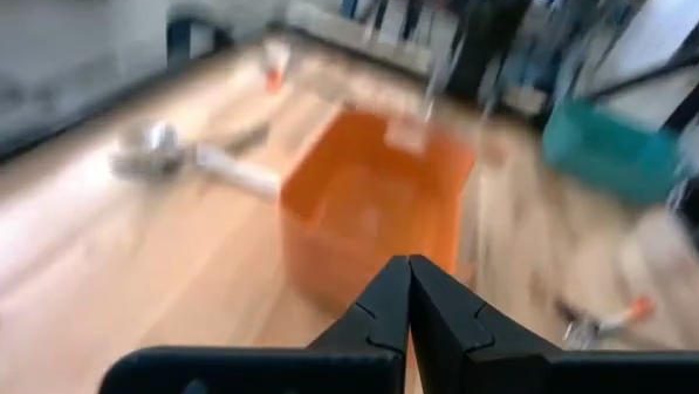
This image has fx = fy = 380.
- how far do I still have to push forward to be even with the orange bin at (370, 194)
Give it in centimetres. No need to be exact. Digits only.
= 29
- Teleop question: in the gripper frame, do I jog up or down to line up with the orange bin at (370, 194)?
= down
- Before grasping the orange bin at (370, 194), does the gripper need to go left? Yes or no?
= Yes
